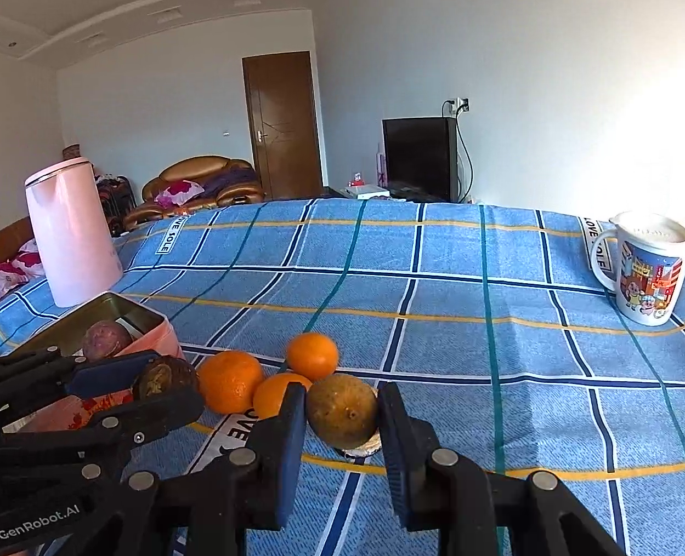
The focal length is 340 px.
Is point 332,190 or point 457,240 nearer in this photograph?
point 457,240

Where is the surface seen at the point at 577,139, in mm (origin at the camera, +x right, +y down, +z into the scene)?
(831, -515, 913)

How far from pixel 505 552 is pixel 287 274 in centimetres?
35.1

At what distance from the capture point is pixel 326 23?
3074 mm

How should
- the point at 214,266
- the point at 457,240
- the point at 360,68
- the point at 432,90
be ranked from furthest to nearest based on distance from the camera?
the point at 360,68, the point at 432,90, the point at 214,266, the point at 457,240

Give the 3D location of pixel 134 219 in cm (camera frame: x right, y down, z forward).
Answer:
(-215.2, -64.7, 300.0)

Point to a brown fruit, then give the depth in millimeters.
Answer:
[341,409], 102 millimeters

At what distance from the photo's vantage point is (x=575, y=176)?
0.97m

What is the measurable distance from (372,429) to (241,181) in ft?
12.07

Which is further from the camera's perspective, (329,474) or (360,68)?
(360,68)

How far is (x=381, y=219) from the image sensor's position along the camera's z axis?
16.53 inches

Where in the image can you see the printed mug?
(649, 273)

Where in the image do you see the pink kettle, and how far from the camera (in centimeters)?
(73,234), 37.6 centimeters

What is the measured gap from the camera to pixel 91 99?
2982 mm

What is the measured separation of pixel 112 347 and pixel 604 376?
38.9 cm

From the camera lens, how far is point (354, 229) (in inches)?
16.61

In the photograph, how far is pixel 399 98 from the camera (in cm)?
210.5

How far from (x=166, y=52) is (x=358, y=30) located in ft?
8.29

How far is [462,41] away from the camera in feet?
4.32

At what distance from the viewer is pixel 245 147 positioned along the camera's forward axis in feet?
13.07
